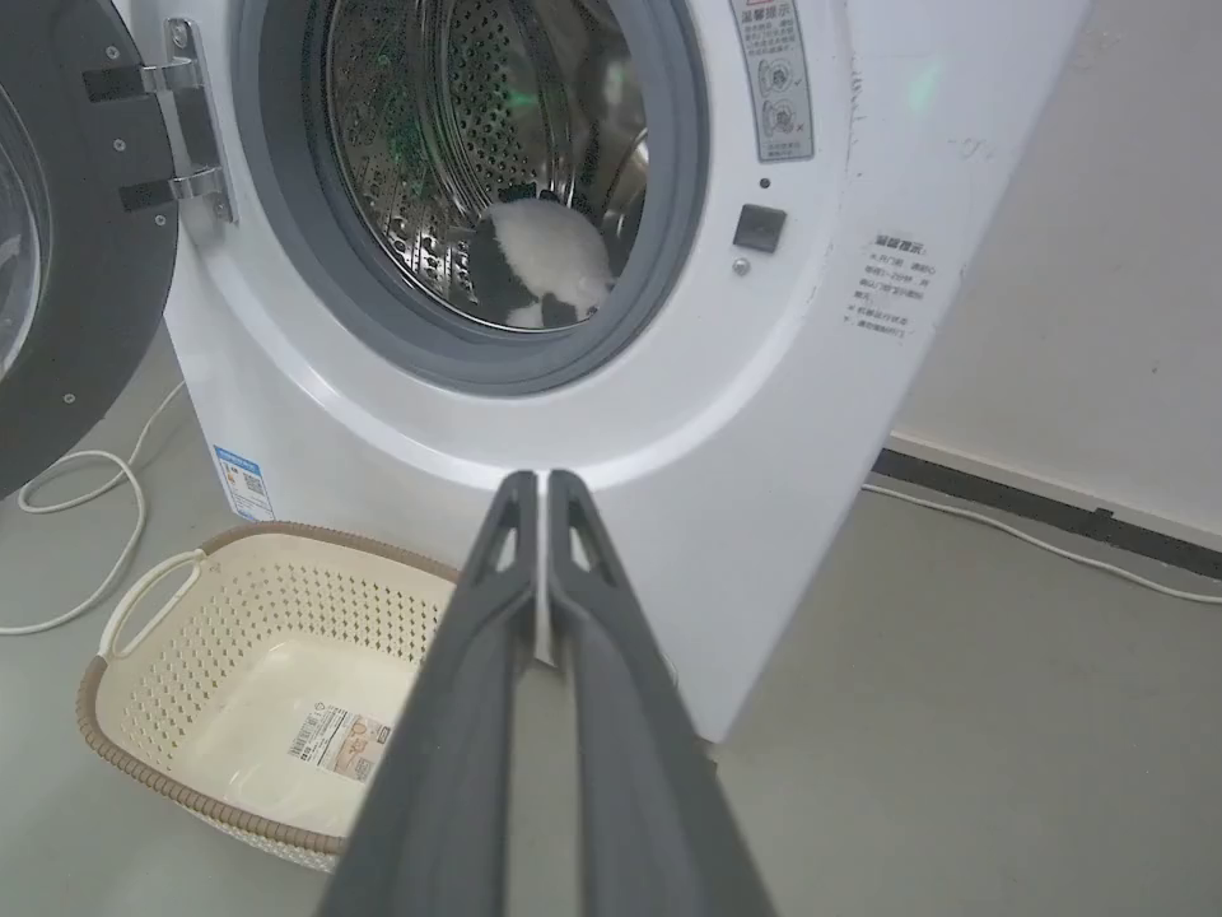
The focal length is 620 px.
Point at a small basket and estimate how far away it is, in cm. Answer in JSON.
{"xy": [242, 702], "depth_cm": 60.6}
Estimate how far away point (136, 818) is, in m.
0.527
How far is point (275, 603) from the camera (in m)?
0.632
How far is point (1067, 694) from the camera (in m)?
0.648
